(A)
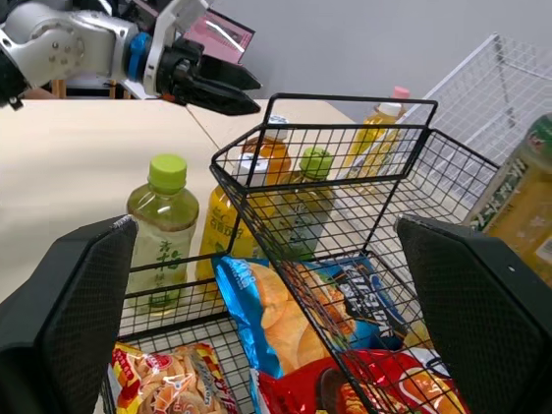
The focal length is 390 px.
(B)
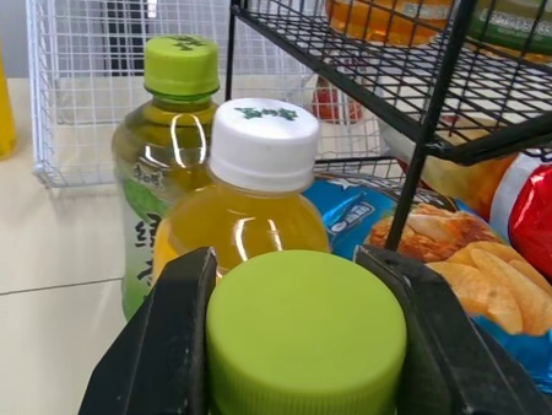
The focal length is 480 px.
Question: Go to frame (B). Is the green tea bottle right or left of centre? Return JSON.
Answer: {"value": "left"}

